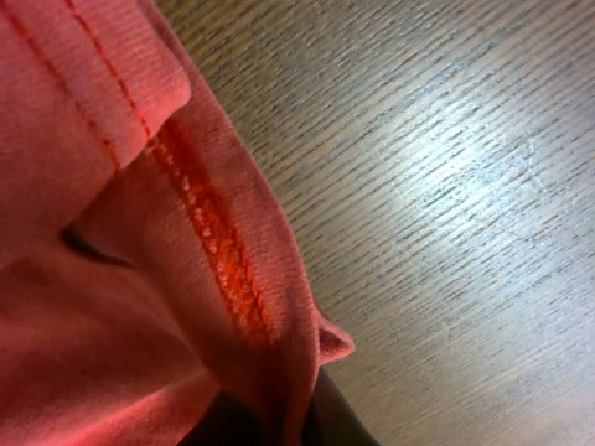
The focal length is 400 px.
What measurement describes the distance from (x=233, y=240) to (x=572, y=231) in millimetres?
103

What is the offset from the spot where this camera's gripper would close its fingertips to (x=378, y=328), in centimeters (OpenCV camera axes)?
(2.9, -0.3, 2.8)

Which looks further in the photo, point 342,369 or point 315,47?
point 342,369

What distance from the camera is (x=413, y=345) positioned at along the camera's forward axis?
12.9 cm

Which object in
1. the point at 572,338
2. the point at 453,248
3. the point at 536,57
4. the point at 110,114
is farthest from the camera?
the point at 572,338

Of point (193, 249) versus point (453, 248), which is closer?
point (193, 249)

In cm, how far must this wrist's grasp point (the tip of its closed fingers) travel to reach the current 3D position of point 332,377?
3.9

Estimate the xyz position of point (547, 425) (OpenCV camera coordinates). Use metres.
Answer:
(0.103, 0.084, 0.171)

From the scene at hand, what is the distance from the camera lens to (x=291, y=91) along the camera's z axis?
0.277ft

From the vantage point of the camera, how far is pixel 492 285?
0.125 meters

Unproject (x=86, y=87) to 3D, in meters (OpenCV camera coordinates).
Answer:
(-0.038, -0.024, 0.070)

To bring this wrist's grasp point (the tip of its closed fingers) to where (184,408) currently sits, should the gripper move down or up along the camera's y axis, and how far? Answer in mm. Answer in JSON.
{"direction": "down", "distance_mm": 18}

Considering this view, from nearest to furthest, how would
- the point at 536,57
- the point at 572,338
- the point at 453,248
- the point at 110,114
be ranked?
the point at 110,114, the point at 536,57, the point at 453,248, the point at 572,338

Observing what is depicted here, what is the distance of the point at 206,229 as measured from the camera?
3.16 inches

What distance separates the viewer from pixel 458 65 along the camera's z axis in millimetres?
91

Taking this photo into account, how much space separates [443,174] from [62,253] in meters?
0.091

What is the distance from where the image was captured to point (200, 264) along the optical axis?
0.267 ft

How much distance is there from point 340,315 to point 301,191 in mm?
41

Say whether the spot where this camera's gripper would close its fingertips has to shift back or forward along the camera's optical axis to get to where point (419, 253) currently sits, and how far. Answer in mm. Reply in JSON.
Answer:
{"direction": "forward", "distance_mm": 18}

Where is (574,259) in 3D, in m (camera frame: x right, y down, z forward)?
(0.086, 0.011, 0.128)

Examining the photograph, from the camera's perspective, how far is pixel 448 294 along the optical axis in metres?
0.122

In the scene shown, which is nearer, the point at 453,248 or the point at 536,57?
the point at 536,57

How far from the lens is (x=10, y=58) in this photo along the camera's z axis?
65 millimetres

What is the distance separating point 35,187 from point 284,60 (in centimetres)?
5.5

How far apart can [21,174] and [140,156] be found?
22mm

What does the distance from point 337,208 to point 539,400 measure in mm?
127

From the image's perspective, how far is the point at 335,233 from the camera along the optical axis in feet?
0.339
